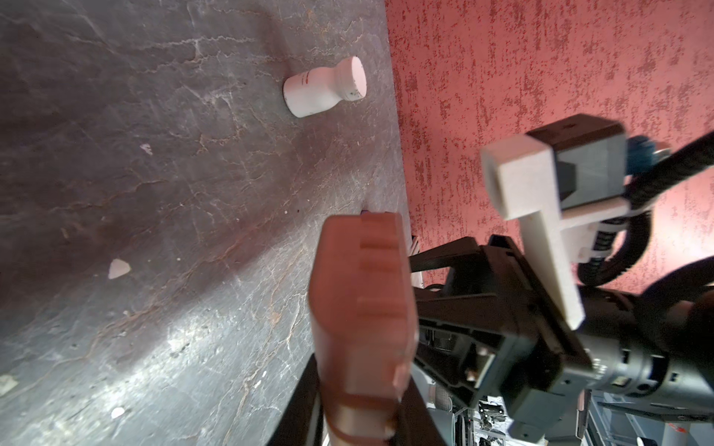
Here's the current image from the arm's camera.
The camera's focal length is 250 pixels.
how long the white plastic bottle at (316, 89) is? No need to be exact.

0.08 m

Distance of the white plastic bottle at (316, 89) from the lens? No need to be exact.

0.22 m

